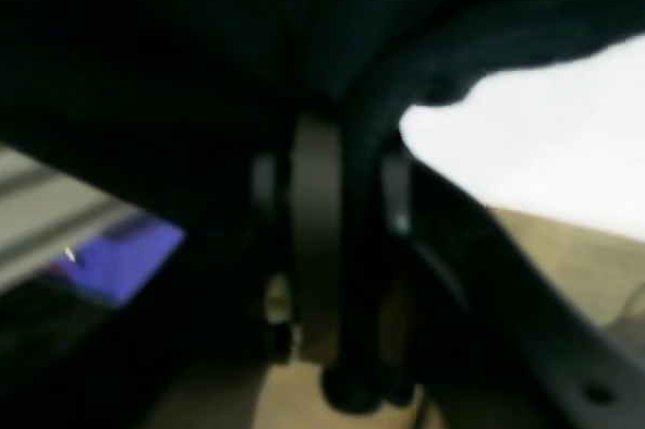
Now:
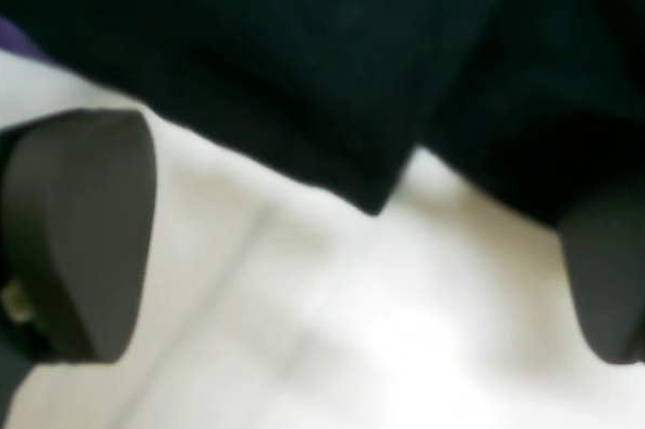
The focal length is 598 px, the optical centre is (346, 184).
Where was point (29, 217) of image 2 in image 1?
moved
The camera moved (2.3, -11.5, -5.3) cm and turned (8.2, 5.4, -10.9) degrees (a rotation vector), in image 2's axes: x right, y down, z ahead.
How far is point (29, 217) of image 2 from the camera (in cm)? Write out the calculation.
Match in image 1: it moved, so can't triangulate
Depth ≈ 7.3 cm
